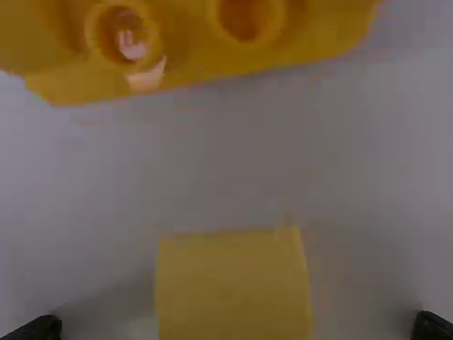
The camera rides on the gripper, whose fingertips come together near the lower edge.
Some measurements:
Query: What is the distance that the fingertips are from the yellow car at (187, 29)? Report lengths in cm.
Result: 7.5
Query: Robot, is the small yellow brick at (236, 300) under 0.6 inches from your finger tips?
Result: No.
